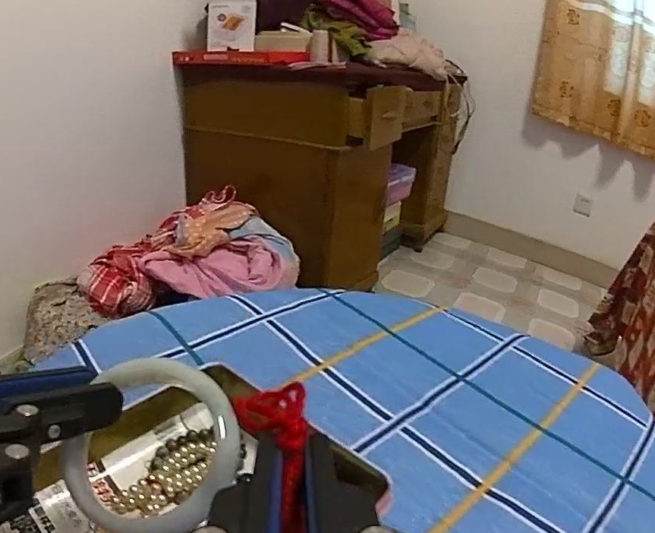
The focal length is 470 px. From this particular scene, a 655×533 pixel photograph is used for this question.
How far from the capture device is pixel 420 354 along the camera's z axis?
0.384 metres

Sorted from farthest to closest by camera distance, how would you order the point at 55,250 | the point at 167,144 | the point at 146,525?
the point at 167,144 → the point at 55,250 → the point at 146,525

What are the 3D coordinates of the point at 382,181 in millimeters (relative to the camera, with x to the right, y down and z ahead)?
(175, -269, 1443)

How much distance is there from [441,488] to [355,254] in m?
1.207

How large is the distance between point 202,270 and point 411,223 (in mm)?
1133

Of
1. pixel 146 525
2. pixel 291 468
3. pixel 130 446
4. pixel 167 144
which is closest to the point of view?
pixel 291 468

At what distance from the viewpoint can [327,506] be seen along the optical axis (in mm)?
85

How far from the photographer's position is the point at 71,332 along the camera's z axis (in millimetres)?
1046

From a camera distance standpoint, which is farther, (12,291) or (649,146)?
(649,146)

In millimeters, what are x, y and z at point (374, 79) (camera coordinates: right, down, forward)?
(128, -490, 1145)

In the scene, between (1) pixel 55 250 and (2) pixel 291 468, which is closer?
(2) pixel 291 468

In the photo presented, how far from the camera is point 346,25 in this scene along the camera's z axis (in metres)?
1.403

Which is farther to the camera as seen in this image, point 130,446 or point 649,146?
point 649,146

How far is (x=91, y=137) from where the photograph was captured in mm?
1125

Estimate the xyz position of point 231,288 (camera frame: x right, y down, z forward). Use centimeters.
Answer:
(-24.9, 5.4, 119.2)

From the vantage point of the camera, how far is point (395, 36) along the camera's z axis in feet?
4.987

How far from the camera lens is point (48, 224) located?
1079mm

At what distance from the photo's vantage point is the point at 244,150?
1328mm

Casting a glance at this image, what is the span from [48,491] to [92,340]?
0.165 m

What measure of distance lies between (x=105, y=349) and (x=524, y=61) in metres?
2.090

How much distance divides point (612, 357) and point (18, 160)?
1.837 meters

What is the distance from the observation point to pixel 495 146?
2062 mm

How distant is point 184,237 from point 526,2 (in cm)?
177.3
